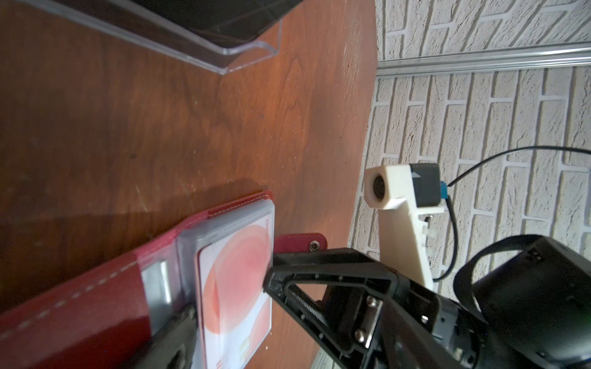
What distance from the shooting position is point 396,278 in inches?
5.15

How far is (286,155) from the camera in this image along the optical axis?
0.18m

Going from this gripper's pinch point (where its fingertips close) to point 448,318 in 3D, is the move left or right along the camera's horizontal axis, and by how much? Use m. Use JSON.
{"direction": "right", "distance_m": 0.091}

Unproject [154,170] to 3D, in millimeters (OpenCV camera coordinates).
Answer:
(-52, -8, 80)

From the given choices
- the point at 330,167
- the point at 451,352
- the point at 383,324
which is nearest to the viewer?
the point at 383,324

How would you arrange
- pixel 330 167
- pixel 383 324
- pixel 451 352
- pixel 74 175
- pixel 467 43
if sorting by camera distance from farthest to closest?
pixel 467 43
pixel 330 167
pixel 451 352
pixel 383 324
pixel 74 175

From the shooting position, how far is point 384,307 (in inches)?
3.49

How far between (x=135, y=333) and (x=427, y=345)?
0.325 feet

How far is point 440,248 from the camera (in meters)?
0.54

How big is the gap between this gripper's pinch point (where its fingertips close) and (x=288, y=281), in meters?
0.04

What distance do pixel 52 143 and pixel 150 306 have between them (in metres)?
0.06

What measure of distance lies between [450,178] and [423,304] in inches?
21.82

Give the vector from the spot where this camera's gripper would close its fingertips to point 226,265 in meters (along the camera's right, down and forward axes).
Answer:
(-0.030, -0.017, 0.008)

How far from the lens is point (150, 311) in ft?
0.26

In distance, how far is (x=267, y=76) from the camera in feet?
0.45

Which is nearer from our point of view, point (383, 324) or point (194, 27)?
point (194, 27)

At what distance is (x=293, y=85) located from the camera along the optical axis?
0.17 metres

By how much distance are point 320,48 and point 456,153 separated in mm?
535

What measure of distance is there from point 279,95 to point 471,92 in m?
0.65

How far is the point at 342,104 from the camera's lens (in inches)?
12.59

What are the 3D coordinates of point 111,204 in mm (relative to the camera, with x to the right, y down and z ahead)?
(-60, 4, 69)

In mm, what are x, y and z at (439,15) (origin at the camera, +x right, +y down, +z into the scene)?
(331, -362, 453)

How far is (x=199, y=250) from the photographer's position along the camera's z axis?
0.286 ft

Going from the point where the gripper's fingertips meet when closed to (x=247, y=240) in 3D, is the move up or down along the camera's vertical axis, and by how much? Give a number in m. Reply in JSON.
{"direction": "up", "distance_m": 0.025}

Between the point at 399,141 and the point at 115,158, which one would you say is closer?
the point at 115,158

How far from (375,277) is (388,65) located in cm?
66.9

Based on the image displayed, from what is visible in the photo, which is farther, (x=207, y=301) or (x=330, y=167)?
(x=330, y=167)
